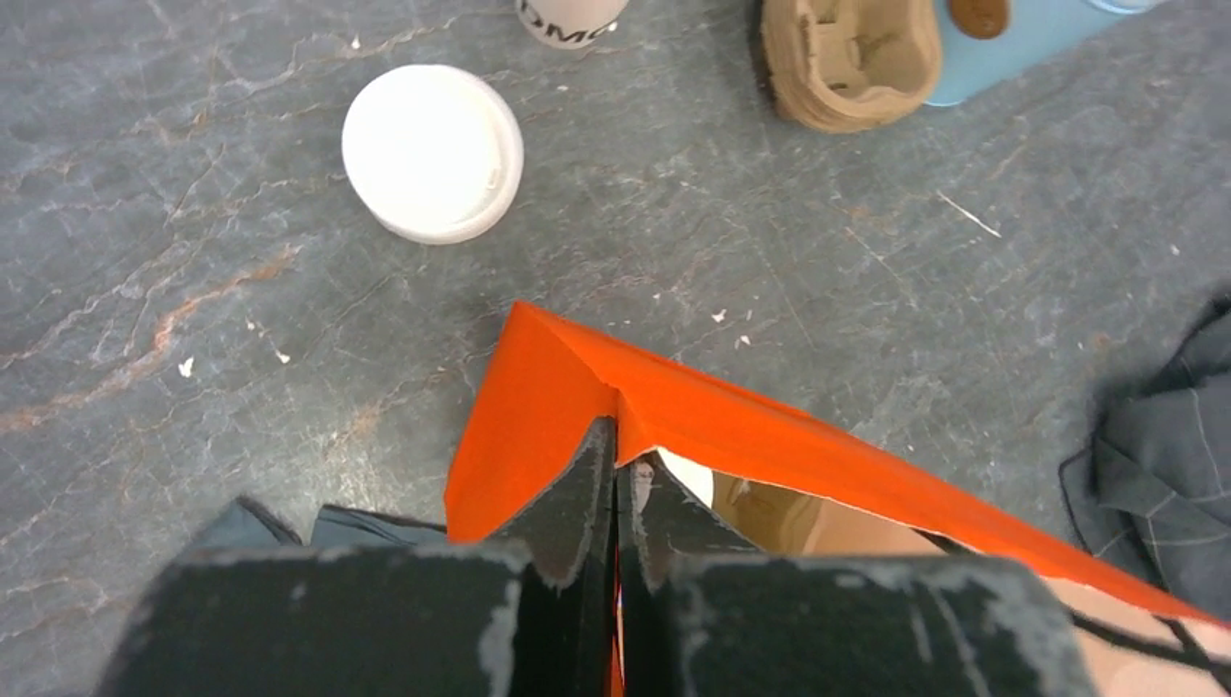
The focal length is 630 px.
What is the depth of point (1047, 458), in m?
0.508
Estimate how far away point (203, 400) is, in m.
0.338
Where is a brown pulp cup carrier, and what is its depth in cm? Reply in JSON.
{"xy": [852, 50], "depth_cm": 42.3}
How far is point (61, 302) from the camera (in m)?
0.321
